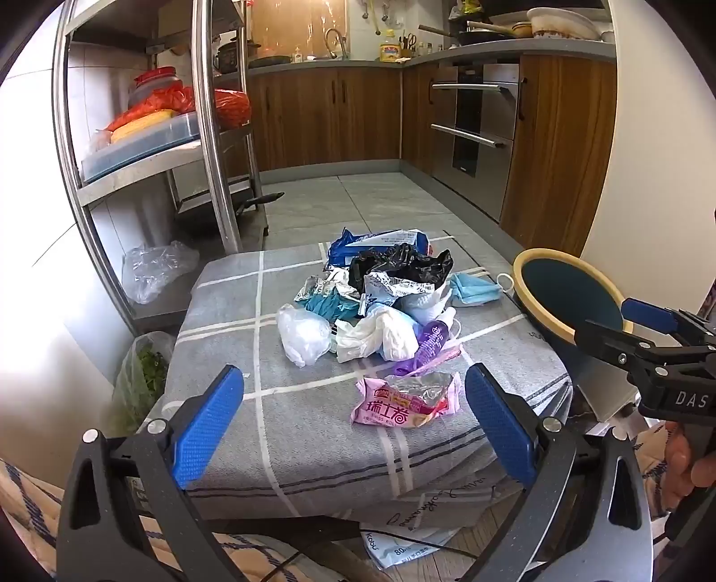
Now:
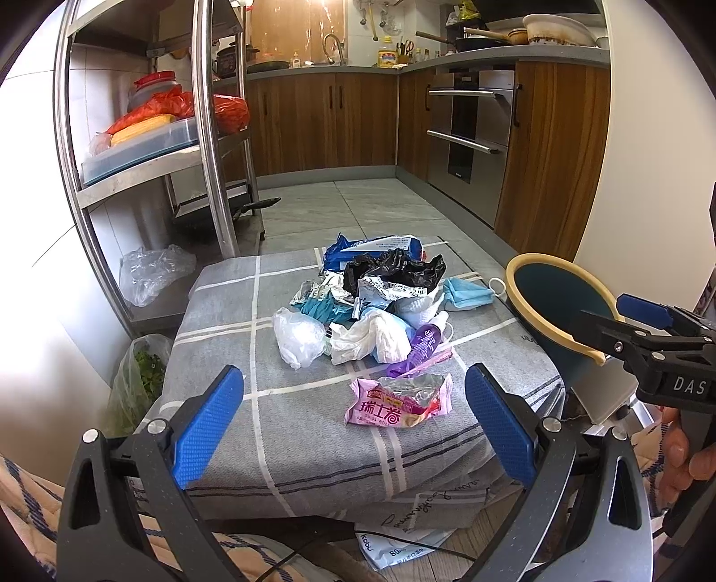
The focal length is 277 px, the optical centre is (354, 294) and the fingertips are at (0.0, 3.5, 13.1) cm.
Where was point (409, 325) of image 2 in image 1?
[416, 321]
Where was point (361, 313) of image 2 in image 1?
[367, 310]
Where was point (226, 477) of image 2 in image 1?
[229, 477]
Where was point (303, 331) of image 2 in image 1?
[307, 328]
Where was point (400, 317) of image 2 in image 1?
[407, 313]
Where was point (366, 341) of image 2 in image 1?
[372, 338]
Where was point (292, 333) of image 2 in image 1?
[297, 330]
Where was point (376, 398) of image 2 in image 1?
[383, 397]
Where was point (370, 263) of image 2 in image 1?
[376, 258]
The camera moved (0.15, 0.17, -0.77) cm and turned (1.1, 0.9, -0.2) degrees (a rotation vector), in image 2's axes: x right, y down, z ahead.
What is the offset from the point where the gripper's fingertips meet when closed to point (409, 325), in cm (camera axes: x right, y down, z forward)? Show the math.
In image 1: (416, 321)
Lens distortion: small
With the camera's turn undone = (416, 321) rotated by (-1.1, -0.9, 0.2) degrees = (411, 326)
Parallax in x = 411 - 409 = 2 px, too small to triangulate
Estimated depth ≈ 35.4 cm
Right of the camera = (x - centre x) · depth / focal length = (409 - 354) · 35.4 / 277 = 7.0 cm
Down from the camera = (y - centre y) · depth / focal length = (325 - 294) · 35.4 / 277 = 4.0 cm
Offset = (right, down, depth) - fingertips = (7.0, 4.0, 35.4) - (0.0, 3.5, 13.1) = (7.0, 0.5, 22.3) cm
Between the fingers? no
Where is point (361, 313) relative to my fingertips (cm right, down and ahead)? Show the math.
In image 1: (367, 310)
Lens distortion: small
With the camera's turn undone = (367, 310) rotated by (-1.1, -0.9, 0.2) degrees = (363, 315)
Parallax in x = 363 - 361 = 2 px, too small to triangulate
Estimated depth ≈ 31.2 cm
Right of the camera = (x - centre x) · depth / focal length = (361 - 354) · 31.2 / 277 = 0.8 cm
Down from the camera = (y - centre y) · depth / focal length = (313 - 294) · 31.2 / 277 = 2.1 cm
Offset = (right, down, depth) - fingertips = (0.8, 2.1, 31.2) - (0.0, 3.5, 13.1) = (0.8, -1.4, 18.1) cm
Between the fingers? no
